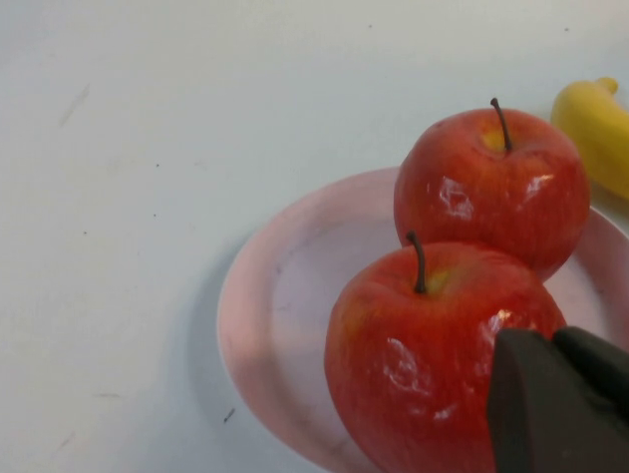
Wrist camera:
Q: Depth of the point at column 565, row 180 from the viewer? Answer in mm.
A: It's roughly 226 mm from the lens.
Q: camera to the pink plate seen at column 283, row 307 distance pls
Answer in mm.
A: It's roughly 288 mm from the lens.
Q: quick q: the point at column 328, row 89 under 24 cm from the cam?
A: No.
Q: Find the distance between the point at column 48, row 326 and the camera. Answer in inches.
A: It's about 11.7 in away.
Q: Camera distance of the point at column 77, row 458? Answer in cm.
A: Approximately 24.7 cm.
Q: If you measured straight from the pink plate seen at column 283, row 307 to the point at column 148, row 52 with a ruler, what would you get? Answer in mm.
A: It's about 303 mm.
